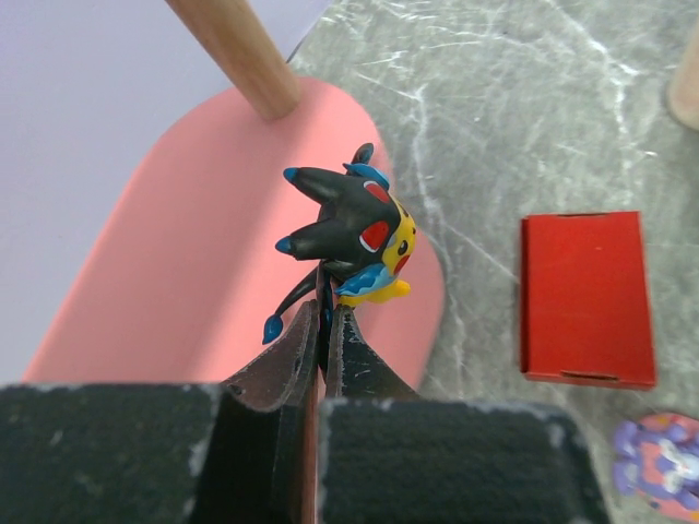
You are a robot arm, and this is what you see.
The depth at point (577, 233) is 32.6 cm.
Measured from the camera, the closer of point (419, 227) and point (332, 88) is point (332, 88).
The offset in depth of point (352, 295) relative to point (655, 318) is -16.9 cm.
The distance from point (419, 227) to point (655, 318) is 19.9 cm.
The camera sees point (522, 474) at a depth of 3.0 cm.
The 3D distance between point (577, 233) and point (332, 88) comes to 21.8 cm.
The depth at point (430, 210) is 40.8 cm.
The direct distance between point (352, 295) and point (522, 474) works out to 11.2 cm.
